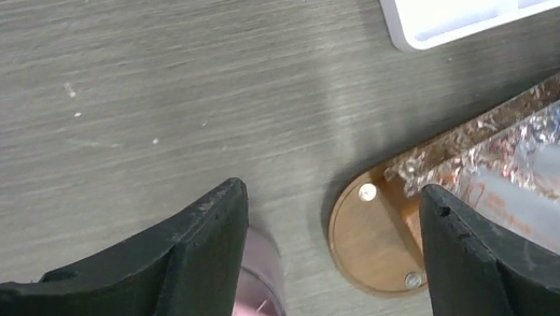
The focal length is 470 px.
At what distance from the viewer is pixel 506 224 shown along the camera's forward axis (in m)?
0.22

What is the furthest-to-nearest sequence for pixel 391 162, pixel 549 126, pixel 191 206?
pixel 391 162 > pixel 549 126 > pixel 191 206

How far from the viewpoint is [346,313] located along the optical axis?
1.208 feet

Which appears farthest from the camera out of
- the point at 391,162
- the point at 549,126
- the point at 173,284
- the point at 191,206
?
the point at 391,162

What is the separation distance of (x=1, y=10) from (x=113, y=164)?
0.417 feet

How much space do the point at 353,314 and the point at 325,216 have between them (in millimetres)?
83

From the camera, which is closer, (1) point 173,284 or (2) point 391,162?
(1) point 173,284

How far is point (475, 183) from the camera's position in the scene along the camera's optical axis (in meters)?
0.25

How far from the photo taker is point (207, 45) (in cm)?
33.6

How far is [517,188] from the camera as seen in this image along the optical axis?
0.23 metres

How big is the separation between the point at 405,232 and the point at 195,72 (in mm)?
184

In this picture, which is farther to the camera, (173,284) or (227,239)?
(227,239)

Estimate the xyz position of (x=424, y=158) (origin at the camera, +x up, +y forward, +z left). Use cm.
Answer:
(0.0, 31.0, -10.0)

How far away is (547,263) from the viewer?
7.5cm

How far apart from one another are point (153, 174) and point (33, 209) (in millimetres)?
87

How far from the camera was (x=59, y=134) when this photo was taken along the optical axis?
0.35 meters

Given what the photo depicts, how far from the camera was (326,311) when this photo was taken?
0.37 metres

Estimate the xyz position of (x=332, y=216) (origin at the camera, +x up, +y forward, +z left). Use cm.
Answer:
(-4.1, 32.8, -3.8)

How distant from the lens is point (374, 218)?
12.91 inches

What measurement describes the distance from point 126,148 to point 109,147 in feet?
0.04

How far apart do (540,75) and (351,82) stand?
149 mm

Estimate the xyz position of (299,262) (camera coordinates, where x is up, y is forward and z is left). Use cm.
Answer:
(-8.0, 36.2, -1.7)
